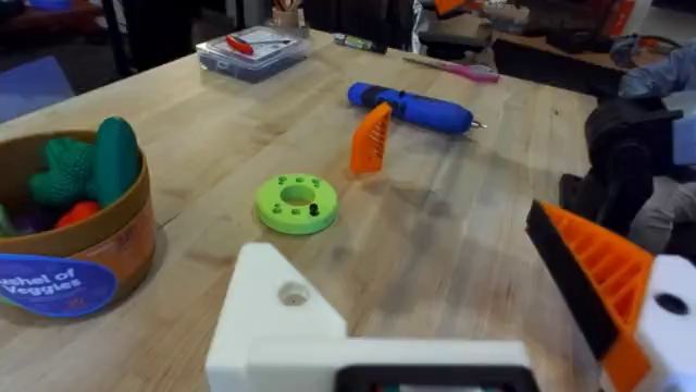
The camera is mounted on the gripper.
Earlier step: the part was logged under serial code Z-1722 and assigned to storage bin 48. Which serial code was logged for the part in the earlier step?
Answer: Serial code Z-1722.
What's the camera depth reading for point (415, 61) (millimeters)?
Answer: The depth of point (415, 61) is 906 millimeters.
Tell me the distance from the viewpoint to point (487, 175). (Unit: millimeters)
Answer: Relative to the camera, point (487, 175) sits at a depth of 546 millimeters.
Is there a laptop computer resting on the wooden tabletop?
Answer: No, there is no laptop computer on the wooden tabletop.
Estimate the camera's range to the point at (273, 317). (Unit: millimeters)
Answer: Looking through the camera, the point at (273, 317) is about 102 millimeters away.
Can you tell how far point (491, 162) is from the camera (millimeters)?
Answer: The distance between the lens and point (491, 162) is 575 millimeters.
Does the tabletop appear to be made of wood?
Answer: Yes, it does.
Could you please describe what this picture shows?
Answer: The picture shows a wooden table holding a round green part with holes, a blue handheld tool, an orange ribbed piece, a basket of toy vegetables, a clear case and scissors, with white and orange gripper parts in the foreground.
